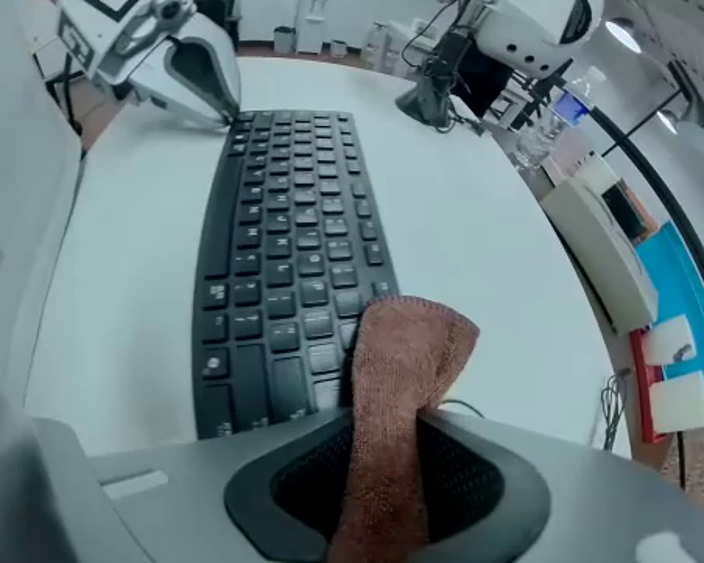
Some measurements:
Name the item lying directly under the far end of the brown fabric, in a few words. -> A black keyboard
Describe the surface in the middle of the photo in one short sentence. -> It is a smooth white tabletop.
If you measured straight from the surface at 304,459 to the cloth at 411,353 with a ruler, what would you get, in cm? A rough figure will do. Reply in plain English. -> A straight line from the surface at 304,459 to the cloth at 411,353 would be 7 centimeters long.
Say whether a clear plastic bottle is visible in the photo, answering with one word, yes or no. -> Yes
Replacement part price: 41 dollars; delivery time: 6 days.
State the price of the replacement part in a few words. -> 41 dollars
